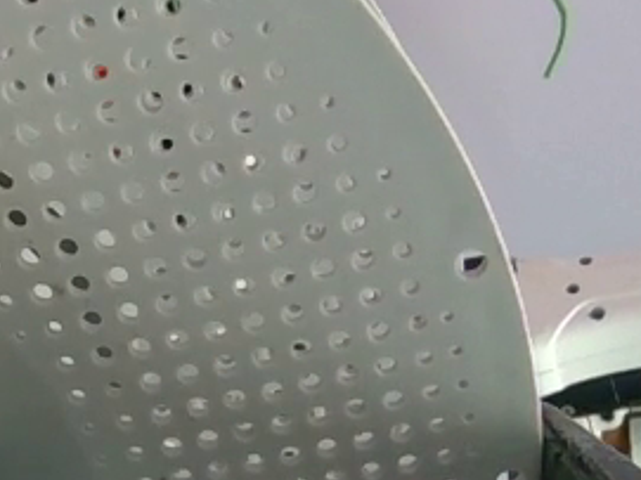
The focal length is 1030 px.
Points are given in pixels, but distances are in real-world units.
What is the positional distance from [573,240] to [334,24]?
852 mm

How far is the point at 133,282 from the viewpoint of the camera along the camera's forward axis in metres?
0.107

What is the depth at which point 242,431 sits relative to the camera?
0.115 metres

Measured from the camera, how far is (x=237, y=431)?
0.375 ft

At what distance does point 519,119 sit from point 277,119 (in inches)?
30.78

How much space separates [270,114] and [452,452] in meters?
0.044

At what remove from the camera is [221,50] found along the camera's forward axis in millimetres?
101

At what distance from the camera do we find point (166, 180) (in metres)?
0.104

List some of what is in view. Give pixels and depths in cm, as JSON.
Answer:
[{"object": "flange", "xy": [60, 150], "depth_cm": 10.2}]

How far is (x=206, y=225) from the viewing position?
0.106m

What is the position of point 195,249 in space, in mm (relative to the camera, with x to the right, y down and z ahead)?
(-13, 1, 108)

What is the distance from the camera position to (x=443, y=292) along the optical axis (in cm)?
11.1

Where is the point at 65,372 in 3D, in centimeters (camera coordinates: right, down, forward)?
(-2.8, 1.5, 11.1)

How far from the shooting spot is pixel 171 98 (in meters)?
0.102
